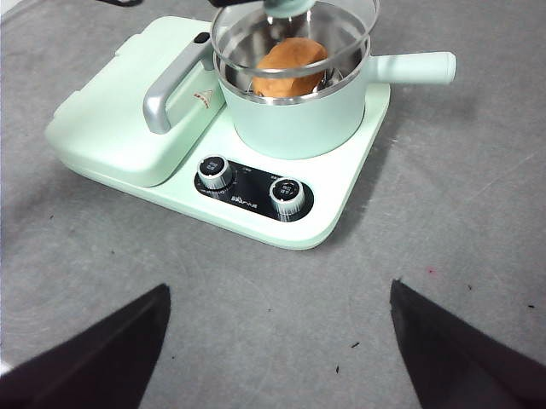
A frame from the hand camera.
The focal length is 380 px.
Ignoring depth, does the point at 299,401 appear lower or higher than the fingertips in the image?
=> lower
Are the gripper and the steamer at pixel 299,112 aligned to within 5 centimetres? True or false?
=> true
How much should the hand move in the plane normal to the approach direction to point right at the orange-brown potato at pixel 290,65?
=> 1.0 centimetres right, 6.2 centimetres up
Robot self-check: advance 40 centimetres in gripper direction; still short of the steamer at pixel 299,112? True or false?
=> false
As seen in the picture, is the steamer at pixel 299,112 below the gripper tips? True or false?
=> false
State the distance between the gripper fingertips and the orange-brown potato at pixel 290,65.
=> 29.6 centimetres
